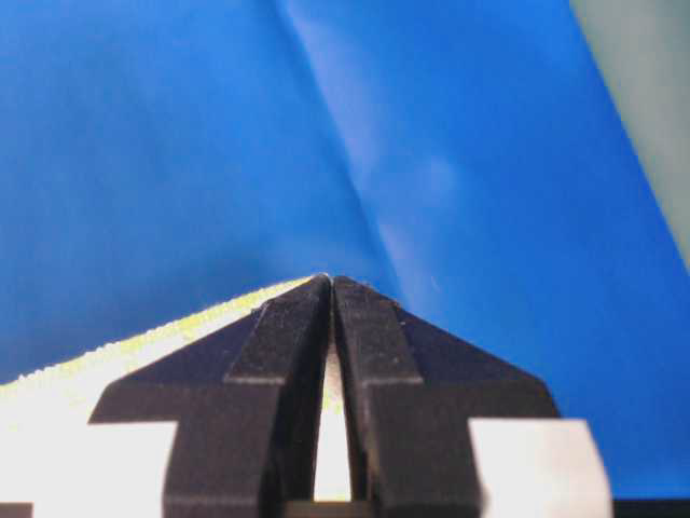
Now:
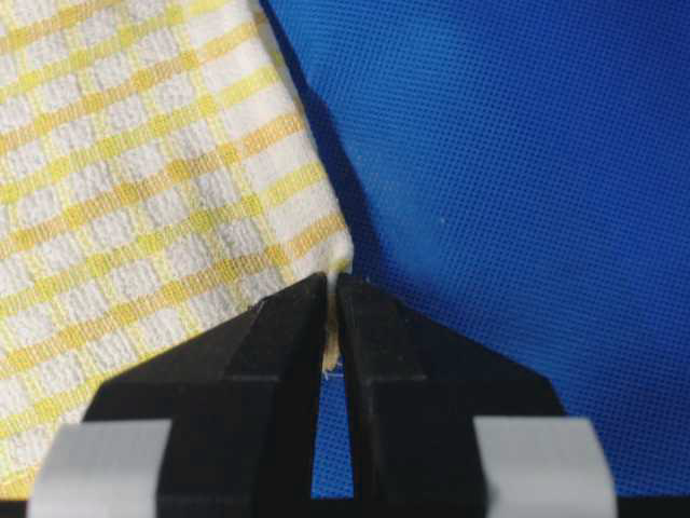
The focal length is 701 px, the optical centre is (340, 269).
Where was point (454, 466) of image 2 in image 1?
on the gripper
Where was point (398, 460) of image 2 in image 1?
on the gripper
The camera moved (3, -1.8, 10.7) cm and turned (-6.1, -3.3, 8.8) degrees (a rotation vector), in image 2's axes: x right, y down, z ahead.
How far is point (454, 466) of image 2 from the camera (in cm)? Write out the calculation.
In image 1: it moves with the camera, so can't triangulate
Depth by eye ≈ 7.2 cm
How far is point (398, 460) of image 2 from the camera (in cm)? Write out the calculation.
In image 1: it moves with the camera, so can't triangulate
Depth by eye ≈ 7.3 cm
